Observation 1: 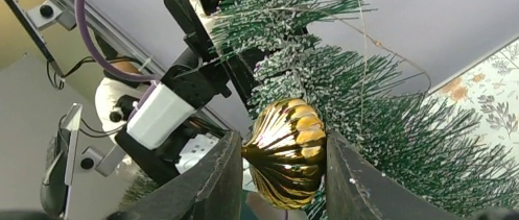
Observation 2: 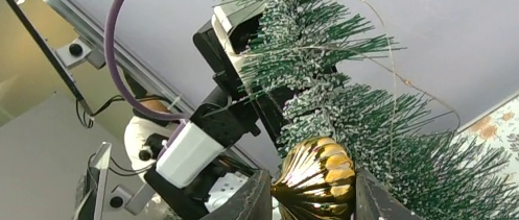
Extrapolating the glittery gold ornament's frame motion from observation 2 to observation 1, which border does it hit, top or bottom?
top

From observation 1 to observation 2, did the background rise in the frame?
no

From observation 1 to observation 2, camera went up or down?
up

